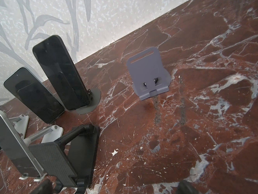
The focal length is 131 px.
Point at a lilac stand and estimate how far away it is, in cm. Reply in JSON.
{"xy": [148, 74], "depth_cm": 24.3}
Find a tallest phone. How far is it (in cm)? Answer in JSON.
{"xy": [60, 74], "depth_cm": 28.1}
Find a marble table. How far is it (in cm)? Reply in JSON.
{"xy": [213, 134], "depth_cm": 19.1}
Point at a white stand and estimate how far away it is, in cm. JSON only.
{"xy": [52, 134], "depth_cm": 34.6}
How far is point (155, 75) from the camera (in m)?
0.244
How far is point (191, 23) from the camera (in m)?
0.343
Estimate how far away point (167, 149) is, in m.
0.208
